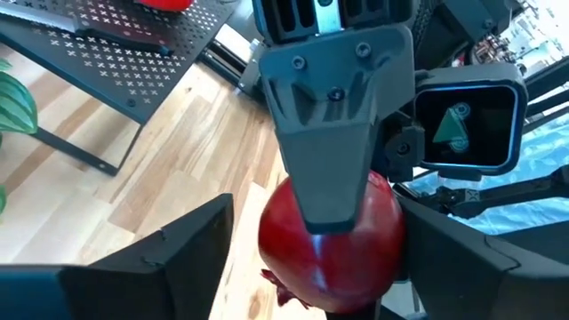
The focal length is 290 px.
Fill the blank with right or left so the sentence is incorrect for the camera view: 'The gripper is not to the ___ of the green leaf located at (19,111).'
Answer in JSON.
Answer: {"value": "right"}
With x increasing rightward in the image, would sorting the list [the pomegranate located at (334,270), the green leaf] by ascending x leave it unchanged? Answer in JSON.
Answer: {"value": "no"}
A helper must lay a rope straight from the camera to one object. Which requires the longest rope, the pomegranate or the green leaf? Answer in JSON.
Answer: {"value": "the green leaf"}
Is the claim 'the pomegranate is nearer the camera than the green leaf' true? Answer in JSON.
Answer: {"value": "yes"}
